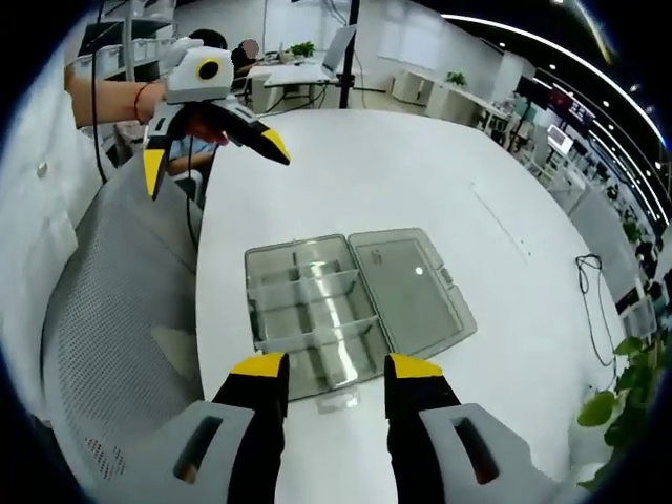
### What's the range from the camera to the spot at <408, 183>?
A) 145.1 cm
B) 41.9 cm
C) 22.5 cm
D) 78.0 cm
B)

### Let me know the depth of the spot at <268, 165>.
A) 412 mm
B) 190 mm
A)

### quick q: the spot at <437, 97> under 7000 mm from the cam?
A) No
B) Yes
B)

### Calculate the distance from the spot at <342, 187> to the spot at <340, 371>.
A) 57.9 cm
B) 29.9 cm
B)

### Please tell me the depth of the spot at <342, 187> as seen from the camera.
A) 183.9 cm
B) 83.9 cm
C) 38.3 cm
C)

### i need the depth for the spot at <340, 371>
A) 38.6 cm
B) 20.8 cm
B)

